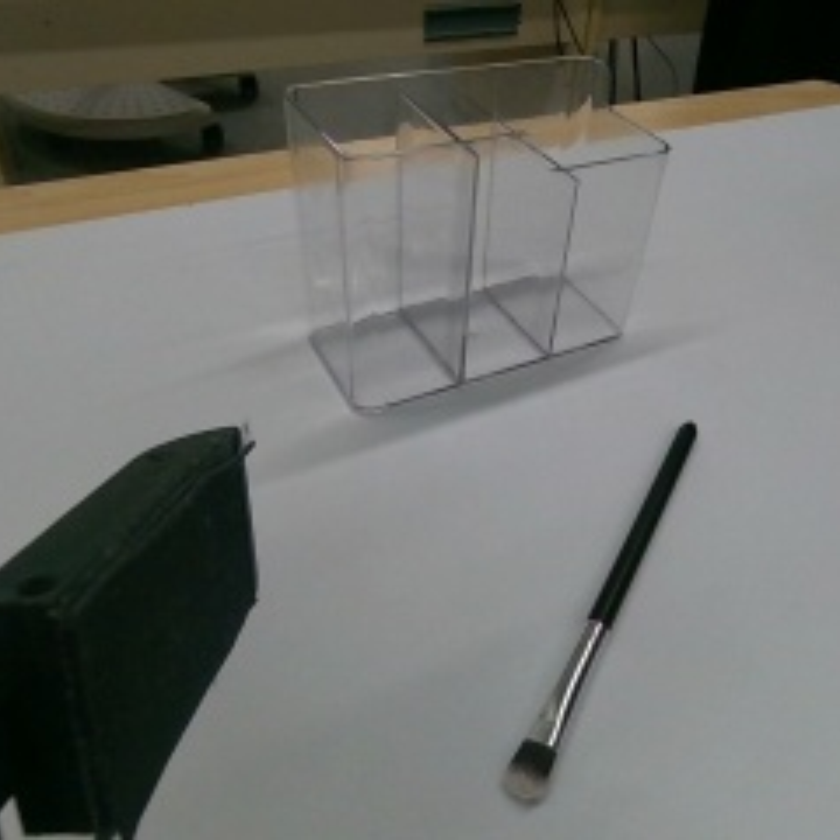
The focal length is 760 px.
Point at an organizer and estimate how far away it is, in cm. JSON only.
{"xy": [470, 225], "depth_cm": 25.2}
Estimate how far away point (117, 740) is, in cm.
6.5
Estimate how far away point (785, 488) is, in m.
0.28
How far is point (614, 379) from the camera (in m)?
0.32
